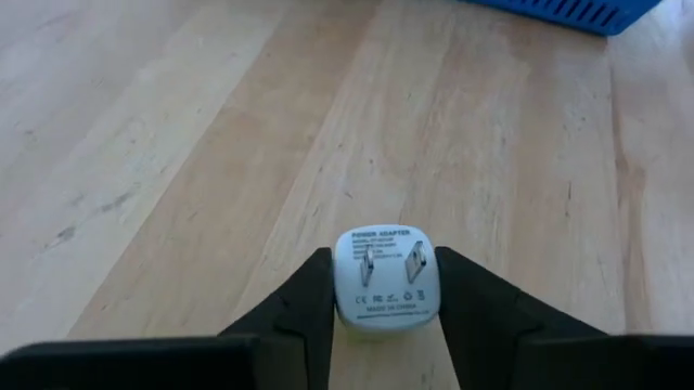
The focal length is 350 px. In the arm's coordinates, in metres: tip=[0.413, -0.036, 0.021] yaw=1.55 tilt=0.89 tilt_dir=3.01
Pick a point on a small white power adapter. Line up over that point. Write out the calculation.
Small white power adapter: at (387, 275)
Going straight down, the gripper lands at: (382, 259)
Error right in the picture: about -0.002 m
Error up in the picture: about -0.009 m
Picture right, in the arm's axes = (cos(yaw), sin(yaw)) = (cos(1.55), sin(1.55)) = (0.021, 1.000)
Picture up, in the arm's axes = (-sin(yaw), cos(yaw)) = (-1.000, 0.021)
Move = error right * picture right + error up * picture up = -0.002 * (0.021, 1.000) + (-0.009) * (-1.000, 0.021) = (0.009, -0.002) m
New position = tip + move = (0.413, -0.036) + (0.009, -0.002) = (0.422, -0.038) m
Distance to move = sqrt(0.009^2 + (-0.002)^2) = 0.009 m
Lined up before moving (within 0.02 m)? 0.009 < 0.02, so yes
